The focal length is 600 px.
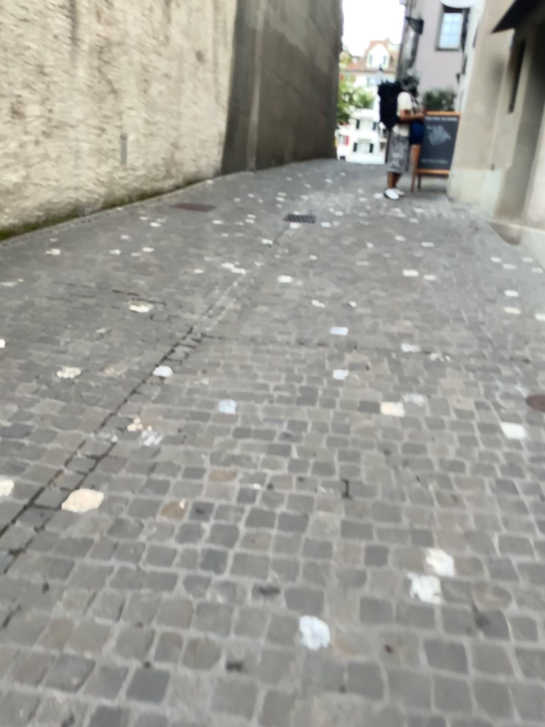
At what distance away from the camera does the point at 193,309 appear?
3844 mm

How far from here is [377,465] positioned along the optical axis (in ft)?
7.54

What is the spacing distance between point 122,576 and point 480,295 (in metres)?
3.45

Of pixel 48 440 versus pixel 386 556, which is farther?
pixel 48 440

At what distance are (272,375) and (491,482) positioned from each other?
1.20 metres

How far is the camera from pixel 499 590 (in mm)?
1720

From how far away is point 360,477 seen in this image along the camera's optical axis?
87.7 inches

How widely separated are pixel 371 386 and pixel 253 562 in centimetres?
135

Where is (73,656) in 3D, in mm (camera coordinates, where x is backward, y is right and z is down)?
(-1485, -488, 742)

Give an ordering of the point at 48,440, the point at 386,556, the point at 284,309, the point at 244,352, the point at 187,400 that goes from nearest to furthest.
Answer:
1. the point at 386,556
2. the point at 48,440
3. the point at 187,400
4. the point at 244,352
5. the point at 284,309

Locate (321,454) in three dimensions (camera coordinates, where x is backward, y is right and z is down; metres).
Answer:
(-2.36, 0.19, 0.39)

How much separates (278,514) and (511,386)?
5.14ft

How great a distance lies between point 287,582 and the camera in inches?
68.1

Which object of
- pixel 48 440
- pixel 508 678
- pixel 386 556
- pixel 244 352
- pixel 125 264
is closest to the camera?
pixel 508 678

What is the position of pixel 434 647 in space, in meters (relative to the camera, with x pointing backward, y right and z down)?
(-1.53, 0.42, 0.75)

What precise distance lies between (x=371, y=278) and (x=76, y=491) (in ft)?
10.5

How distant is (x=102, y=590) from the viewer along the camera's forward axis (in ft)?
5.53

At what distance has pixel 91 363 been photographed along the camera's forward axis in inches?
118

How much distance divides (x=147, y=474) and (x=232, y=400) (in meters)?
0.66

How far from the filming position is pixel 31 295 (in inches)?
153

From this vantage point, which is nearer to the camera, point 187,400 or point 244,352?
point 187,400

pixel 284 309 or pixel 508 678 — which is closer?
pixel 508 678

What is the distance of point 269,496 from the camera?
210 cm
